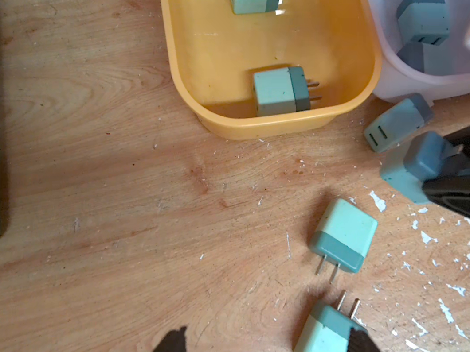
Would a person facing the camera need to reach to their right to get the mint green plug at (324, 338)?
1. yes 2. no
2. no
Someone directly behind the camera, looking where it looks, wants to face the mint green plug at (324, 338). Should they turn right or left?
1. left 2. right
2. right
